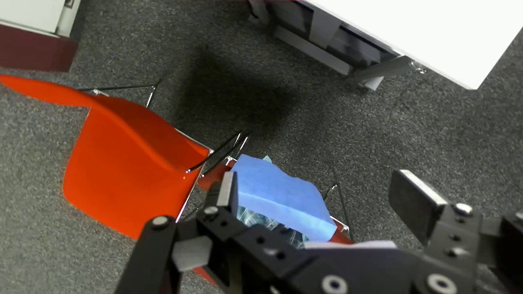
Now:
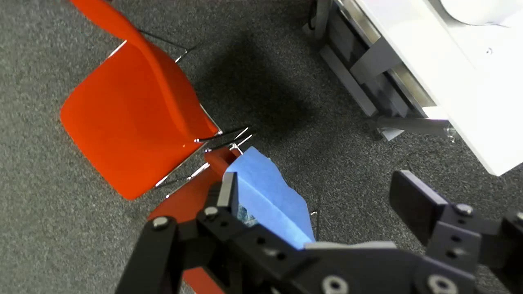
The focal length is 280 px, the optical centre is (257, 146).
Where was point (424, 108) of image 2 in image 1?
[390, 47]
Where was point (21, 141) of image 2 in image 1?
[46, 230]
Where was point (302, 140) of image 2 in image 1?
[294, 123]
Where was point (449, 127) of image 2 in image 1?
[413, 61]
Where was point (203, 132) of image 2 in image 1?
[193, 160]
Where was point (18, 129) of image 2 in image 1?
[39, 220]
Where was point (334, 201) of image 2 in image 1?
[348, 168]
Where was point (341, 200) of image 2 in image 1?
[355, 164]
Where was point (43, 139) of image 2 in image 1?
[63, 220]
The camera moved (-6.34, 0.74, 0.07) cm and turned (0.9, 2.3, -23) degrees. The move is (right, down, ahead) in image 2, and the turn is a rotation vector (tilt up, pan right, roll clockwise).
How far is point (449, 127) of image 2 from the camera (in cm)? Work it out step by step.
Same point in image 1: (413, 61)
Lens distortion: small
With the camera's turn undone = (413, 61) rotated by (-0.9, -2.3, 23) degrees = (418, 131)
Disparity in x = 418 - 449 = -31 px
Pixels from centre = 418 - 257 = 161 px
Depth = (focal length * move right - pixels from centre * move ahead) / disparity = (280 * (-6.34) - 161 * 0.07) / (-31) = (-1775.2 - 11.27) / (-31) = -1786.47 / (-31) = 57.6 cm
